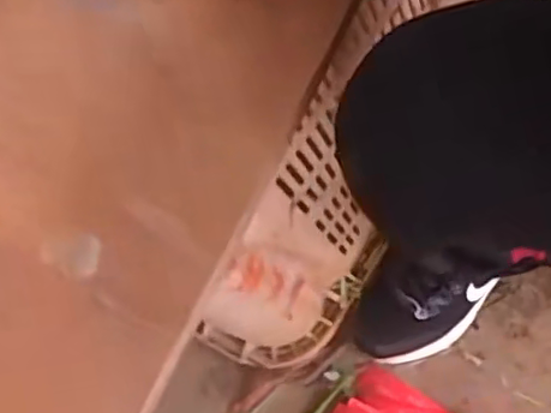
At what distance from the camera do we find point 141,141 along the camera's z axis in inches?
15.73

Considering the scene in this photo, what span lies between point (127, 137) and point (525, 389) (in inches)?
18.51

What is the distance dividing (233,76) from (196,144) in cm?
4.4

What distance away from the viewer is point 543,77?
34.7cm

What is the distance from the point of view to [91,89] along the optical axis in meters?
0.41

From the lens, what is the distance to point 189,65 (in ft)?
1.35

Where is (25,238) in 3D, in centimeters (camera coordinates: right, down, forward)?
(-11.9, 1.8, 40.5)

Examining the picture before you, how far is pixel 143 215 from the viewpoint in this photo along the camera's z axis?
0.39m

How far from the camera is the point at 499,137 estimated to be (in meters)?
0.34

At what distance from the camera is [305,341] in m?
0.73

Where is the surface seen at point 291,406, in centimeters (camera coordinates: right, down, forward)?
(2.0, 20.0, 71.8)

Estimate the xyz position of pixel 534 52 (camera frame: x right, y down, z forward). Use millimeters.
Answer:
(132, -79, 347)

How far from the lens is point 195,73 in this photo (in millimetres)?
411

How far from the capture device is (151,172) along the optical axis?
15.64 inches
